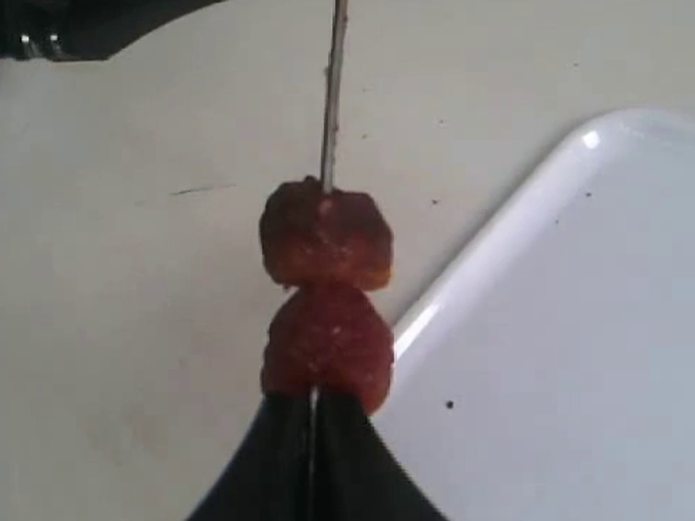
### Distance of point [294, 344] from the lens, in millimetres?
115 mm, roughly.

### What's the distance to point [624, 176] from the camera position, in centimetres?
Looks like 32.6 cm.

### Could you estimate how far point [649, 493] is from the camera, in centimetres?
24.9 cm.

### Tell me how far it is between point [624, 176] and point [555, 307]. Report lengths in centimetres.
Somewhere around 7.0 cm.

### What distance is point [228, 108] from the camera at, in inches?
21.6 in from the camera.

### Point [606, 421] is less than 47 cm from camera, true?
Yes

